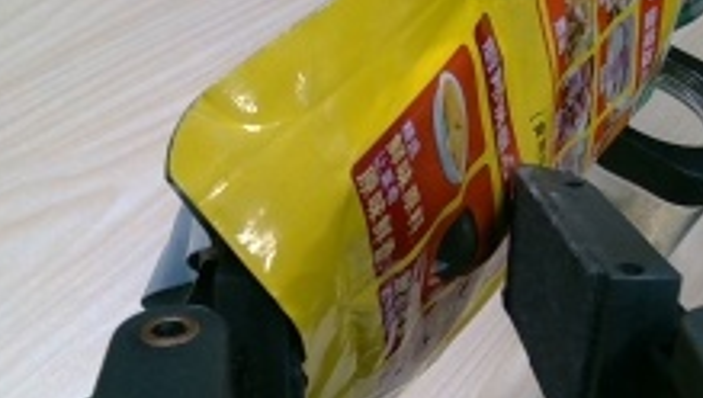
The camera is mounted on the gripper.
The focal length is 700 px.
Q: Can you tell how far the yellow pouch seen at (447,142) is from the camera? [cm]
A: 10 cm
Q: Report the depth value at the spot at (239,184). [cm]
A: 8 cm
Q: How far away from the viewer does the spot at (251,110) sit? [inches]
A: 3 in
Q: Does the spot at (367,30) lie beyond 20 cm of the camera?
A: no
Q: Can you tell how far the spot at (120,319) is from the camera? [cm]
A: 25 cm
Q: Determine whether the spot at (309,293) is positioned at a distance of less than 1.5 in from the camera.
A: no
